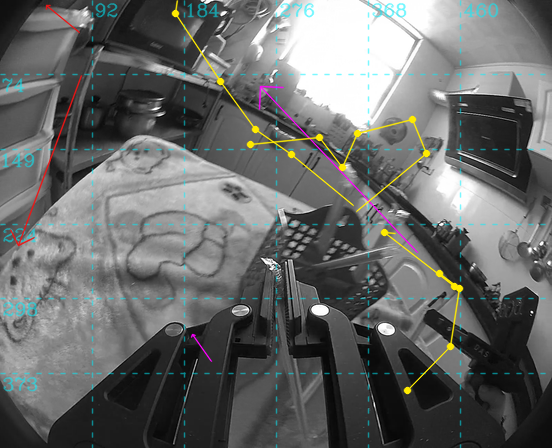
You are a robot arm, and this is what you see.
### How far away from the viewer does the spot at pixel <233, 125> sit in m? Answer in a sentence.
Along the camera's viewing axis, the spot at pixel <233, 125> is 1.45m out.

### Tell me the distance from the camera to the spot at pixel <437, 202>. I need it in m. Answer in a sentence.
Along the camera's viewing axis, the spot at pixel <437, 202> is 1.33m out.

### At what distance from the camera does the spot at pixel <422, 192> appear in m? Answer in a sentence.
From the lens, the spot at pixel <422, 192> is about 1.54m away.

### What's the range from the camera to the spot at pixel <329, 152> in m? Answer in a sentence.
As far as I can tell, the spot at pixel <329, 152> is 1.50m from the camera.

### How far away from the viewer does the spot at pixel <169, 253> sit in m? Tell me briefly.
The spot at pixel <169, 253> sits 0.26m from the camera.

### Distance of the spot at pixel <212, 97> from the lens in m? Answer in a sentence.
From where the picture was taken, the spot at pixel <212, 97> is about 1.31m away.

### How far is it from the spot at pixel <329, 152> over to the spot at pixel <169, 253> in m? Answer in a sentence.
distance from the spot at pixel <329, 152> to the spot at pixel <169, 253> is roughly 1.46m

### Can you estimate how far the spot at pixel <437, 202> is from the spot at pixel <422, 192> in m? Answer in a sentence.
A string stretched from the spot at pixel <422, 192> to the spot at pixel <437, 202> would measure 0.24m.

